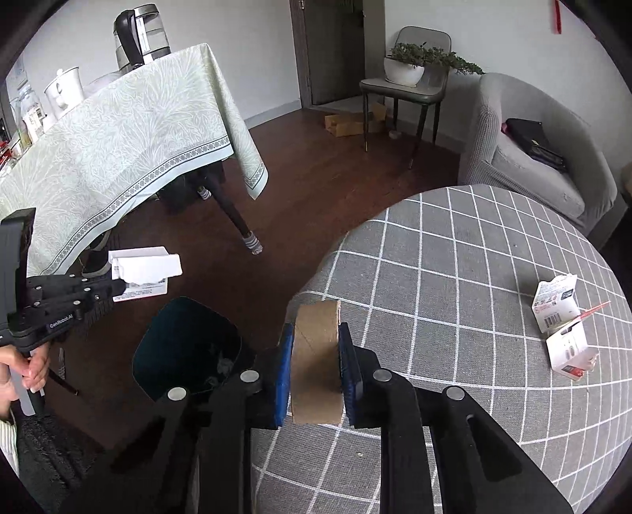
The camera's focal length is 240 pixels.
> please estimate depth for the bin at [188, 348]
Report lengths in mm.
About 542 mm
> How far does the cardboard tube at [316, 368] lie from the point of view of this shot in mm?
About 99 mm
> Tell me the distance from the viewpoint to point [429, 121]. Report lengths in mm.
About 1254 mm
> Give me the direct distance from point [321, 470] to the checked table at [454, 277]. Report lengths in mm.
About 163 mm
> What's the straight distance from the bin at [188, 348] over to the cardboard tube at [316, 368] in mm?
About 578 mm
